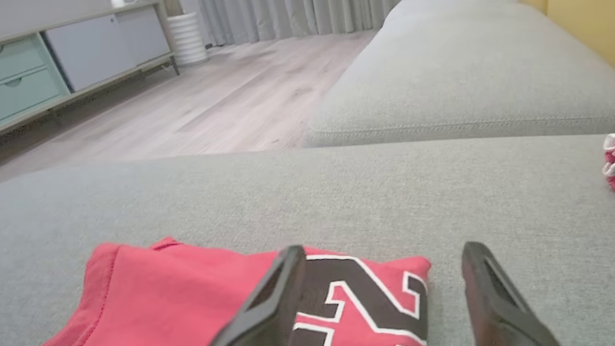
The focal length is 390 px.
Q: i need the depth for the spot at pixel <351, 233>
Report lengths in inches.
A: 10.9 inches.
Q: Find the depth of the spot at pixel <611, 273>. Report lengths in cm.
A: 19.2 centimeters.
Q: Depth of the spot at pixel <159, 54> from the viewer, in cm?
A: 304.6 centimeters.
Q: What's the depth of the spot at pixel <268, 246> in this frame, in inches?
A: 11.3 inches.
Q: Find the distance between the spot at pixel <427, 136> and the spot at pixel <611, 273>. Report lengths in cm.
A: 39.5 centimeters.
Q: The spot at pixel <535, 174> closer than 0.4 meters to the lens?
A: Yes.
